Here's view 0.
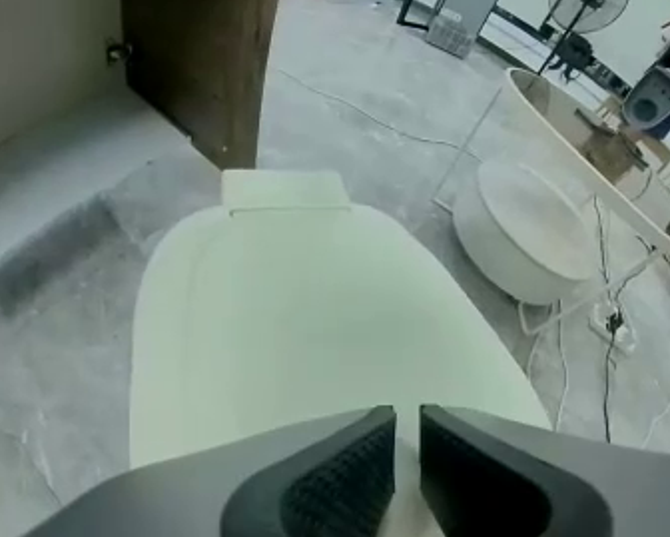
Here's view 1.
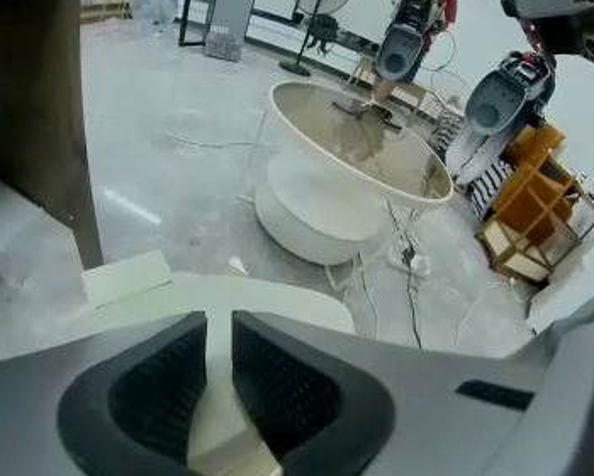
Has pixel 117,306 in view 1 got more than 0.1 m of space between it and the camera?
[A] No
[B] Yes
[B]
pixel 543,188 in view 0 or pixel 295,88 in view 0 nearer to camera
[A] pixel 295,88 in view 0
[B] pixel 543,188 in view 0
[B]
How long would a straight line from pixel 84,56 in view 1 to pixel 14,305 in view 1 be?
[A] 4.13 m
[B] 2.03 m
[B]
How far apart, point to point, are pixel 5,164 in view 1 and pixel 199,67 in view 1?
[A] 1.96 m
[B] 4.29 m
[A]
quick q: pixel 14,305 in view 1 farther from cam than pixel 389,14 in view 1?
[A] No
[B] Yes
[A]
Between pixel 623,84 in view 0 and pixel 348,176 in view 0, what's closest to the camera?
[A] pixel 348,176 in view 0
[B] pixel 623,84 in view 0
[A]
